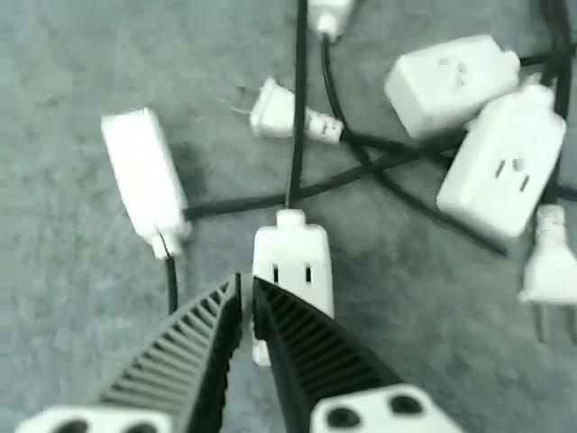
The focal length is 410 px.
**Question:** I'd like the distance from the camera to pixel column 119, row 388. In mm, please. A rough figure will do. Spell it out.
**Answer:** eighty-one millimetres

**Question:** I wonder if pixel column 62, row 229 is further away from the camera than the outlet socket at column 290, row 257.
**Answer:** yep

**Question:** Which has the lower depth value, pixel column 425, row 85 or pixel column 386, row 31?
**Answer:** pixel column 425, row 85

